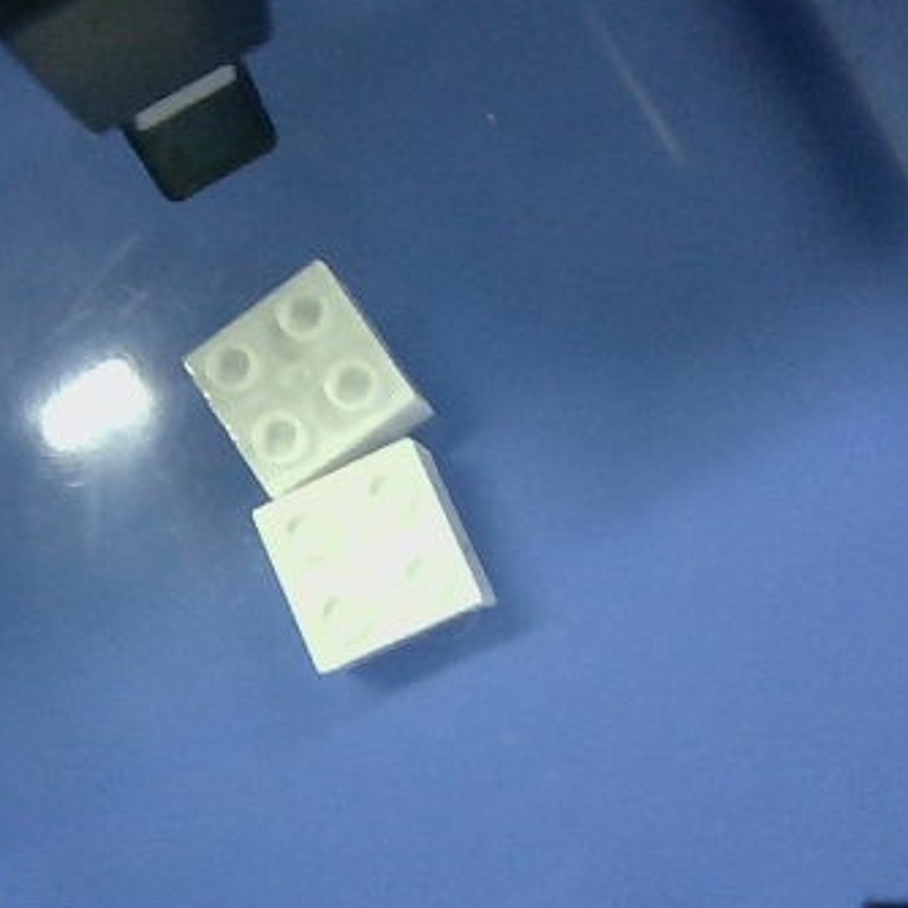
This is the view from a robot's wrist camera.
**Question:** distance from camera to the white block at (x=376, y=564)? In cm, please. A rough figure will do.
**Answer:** 22 centimetres

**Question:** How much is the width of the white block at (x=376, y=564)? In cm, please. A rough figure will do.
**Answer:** 3 centimetres

